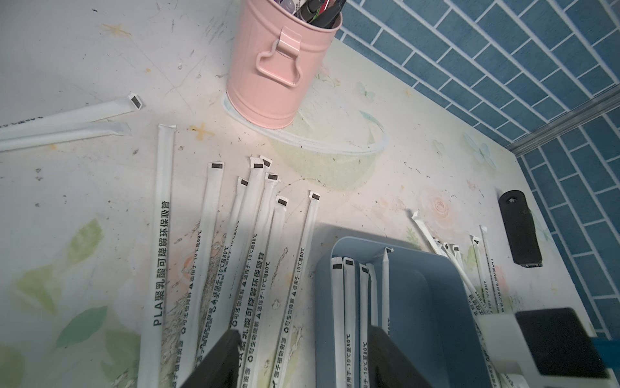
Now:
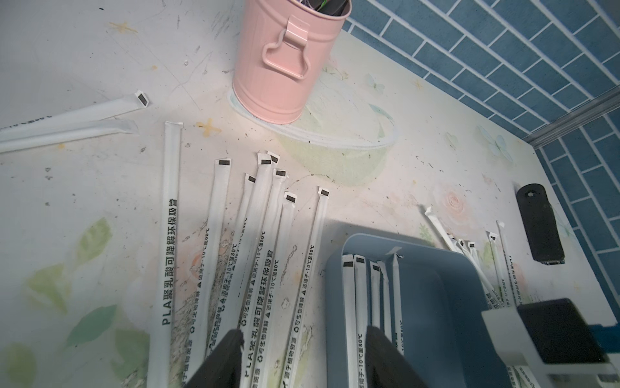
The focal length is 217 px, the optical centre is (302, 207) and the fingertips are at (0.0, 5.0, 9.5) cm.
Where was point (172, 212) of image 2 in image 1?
[164, 215]
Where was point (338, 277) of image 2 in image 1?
[327, 279]
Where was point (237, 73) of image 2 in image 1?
[230, 78]
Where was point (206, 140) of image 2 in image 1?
[199, 143]
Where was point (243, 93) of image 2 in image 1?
[237, 98]
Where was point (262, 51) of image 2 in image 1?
[256, 59]
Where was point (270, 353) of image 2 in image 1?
[260, 353]
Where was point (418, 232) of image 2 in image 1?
[405, 236]
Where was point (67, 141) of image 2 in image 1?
[58, 142]
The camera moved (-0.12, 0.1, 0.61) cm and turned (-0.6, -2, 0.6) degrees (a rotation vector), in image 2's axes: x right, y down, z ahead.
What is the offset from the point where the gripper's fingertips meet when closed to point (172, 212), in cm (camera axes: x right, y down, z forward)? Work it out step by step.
Same point in image 1: (164, 215)
Lens distortion: small
Corrected for the turn = (164, 215) rotated by (0.6, 2, -0.6) degrees = (175, 214)
Disparity in x = 175 - 172 = 3 px, too small to triangulate
Estimated depth: about 18.0 cm
Right of the camera = (x - centre x) * depth / focal length = (172 - 302) * 18.0 / 217 = -10.8 cm
Down from the camera = (y - centre y) * depth / focal length = (212 - 207) * 18.0 / 217 = 0.4 cm
Offset = (right, down, depth) - fingertips = (-10.8, 0.4, 18.0) - (0.0, 5.0, 9.5) = (-10.8, -4.6, 8.5) cm
Between the fingers? no
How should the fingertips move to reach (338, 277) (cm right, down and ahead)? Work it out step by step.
Same point in image 1: (327, 279)
Lens distortion: small
Corrected for the turn = (327, 279) rotated by (0.6, 2, -0.6) degrees = (335, 277)
Disparity in x = 335 - 338 = -3 px, too small to triangulate
Estimated depth: about 19.6 cm
Right of the camera: about 3.2 cm
Down from the camera: about 5.9 cm
Offset = (right, down, depth) - fingertips = (3.2, 5.9, 19.6) - (0.0, 5.0, 9.5) = (3.2, 0.9, 10.1) cm
Between the fingers? no
